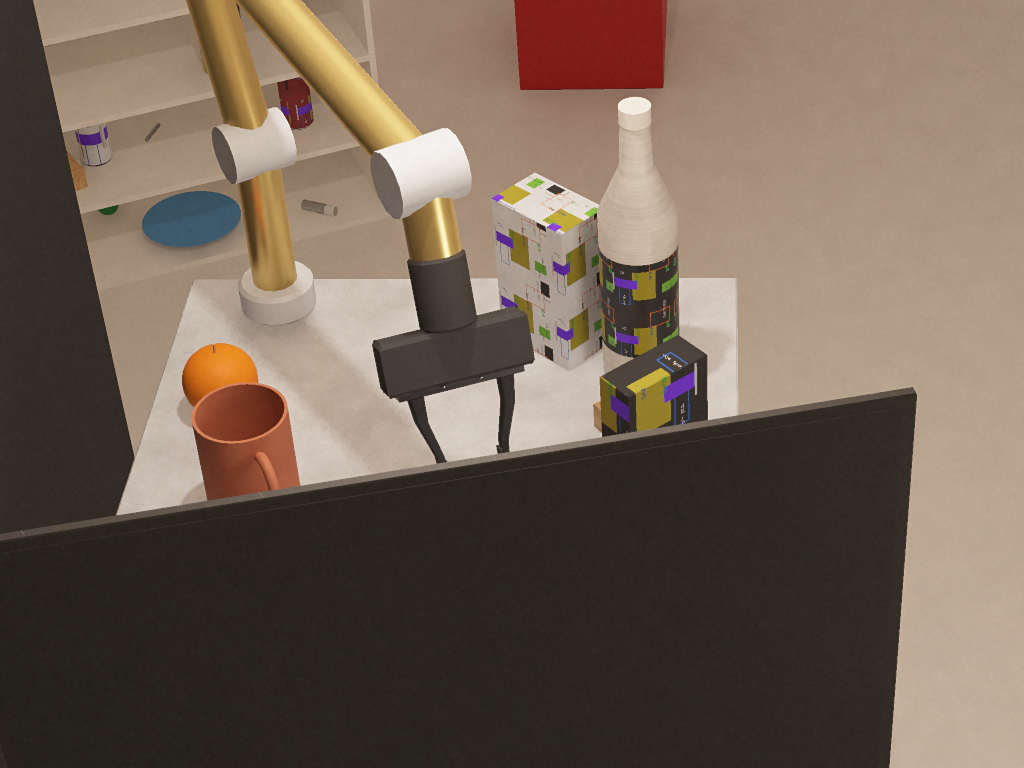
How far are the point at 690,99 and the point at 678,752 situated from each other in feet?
8.642

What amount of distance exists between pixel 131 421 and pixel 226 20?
1381mm

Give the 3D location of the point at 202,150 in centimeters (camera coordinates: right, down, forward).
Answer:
(-52.7, -39.8, 365.1)

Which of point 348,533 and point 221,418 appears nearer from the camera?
point 348,533

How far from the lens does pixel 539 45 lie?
13.135ft

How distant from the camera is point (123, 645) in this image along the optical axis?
53.18 inches

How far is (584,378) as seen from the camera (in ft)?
6.968

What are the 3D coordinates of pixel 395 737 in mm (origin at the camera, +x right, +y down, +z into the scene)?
(-79, 238, 1446)

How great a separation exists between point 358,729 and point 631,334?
72.1 centimetres

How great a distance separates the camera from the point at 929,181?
374.6 centimetres

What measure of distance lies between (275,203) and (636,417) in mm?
509

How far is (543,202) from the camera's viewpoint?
6.807 ft

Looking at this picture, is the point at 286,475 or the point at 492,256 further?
the point at 492,256

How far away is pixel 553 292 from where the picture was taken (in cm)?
208.7

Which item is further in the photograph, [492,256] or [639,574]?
[492,256]

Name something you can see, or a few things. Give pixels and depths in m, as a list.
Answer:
- bottle (637,246): 1.997 m

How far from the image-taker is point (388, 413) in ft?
6.887

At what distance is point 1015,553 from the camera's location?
3004mm
